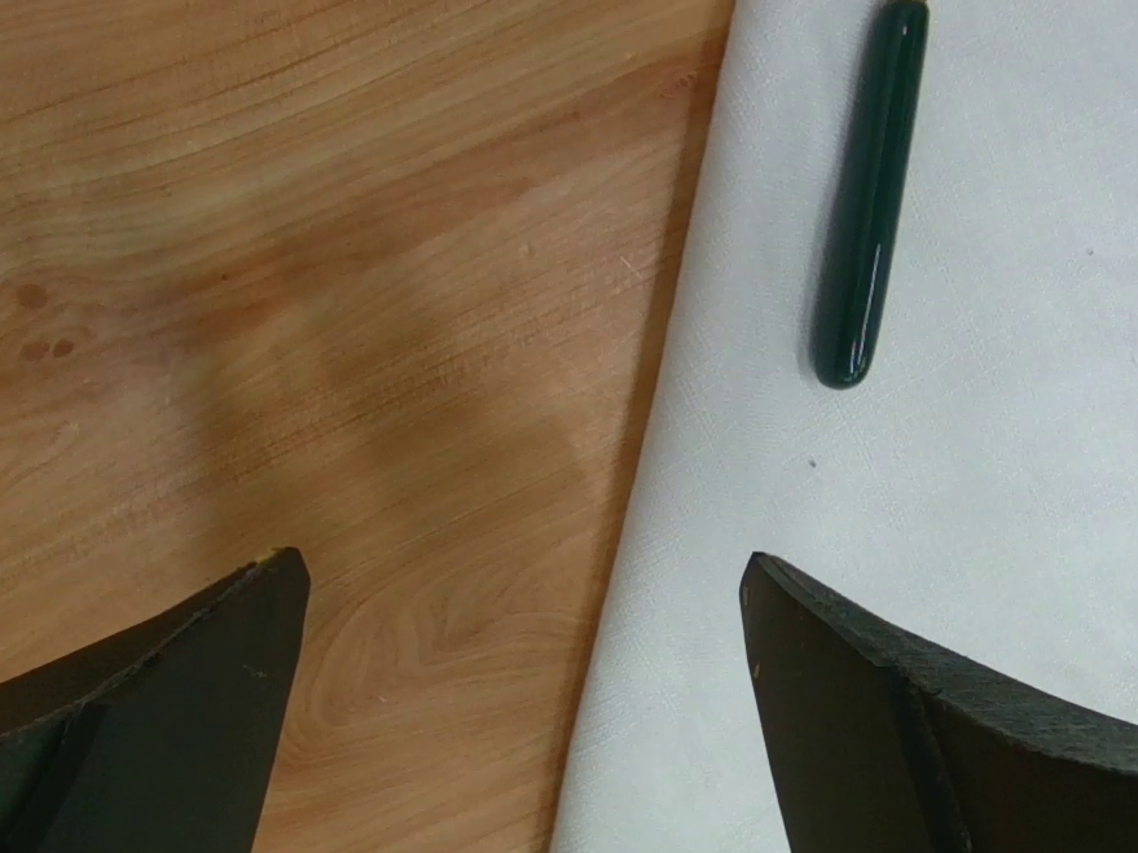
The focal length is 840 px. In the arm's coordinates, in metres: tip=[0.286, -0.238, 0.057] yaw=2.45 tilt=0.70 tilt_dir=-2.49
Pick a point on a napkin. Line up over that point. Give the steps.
Napkin: pixel (1049, 387)
Spot straight below the gripper: (486, 512)
Gap right in the image ≈ 0.147 m
Gap up in the image ≈ 0.028 m
Image right, in the arm's axes = (cos(yaw), sin(yaw)) = (cos(2.45), sin(2.45)) = (-0.770, 0.638)
Image up, in the arm's axes = (-sin(yaw), cos(yaw)) = (-0.638, -0.770)
Move = gap right · image right + gap up · image up = 0.147 · (-0.770, 0.638) + 0.028 · (-0.638, -0.770) = (-0.131, 0.072) m
Goal = tip + move = (0.286, -0.238) + (-0.131, 0.072) = (0.155, -0.166) m
Length of the move = √((-0.131)² + 0.072²) = 0.149 m
Lined up already (within 0.02 m)? 0.149 ≥ 0.02, so no
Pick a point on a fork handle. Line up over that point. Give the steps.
Fork handle: pixel (870, 192)
Spot straight below the gripper: (486, 512)
Gap right in the image ≈ 0.086 m
Gap up in the image ≈ 0.074 m
Image right, in the arm's axes = (cos(yaw), sin(yaw)) = (cos(2.45), sin(2.45)) = (-0.770, 0.638)
Image up, in the arm's axes = (-sin(yaw), cos(yaw)) = (-0.638, -0.770)
Move = gap right · image right + gap up · image up = 0.086 · (-0.770, 0.638) + 0.074 · (-0.638, -0.770) = (-0.113, -0.002) m
Goal = tip + move = (0.286, -0.238) + (-0.113, -0.002) = (0.173, -0.240) m
Length of the move = √((-0.113)² + (-0.002)²) = 0.113 m
Lined up already (within 0.02 m)? 0.113 ≥ 0.02, so no
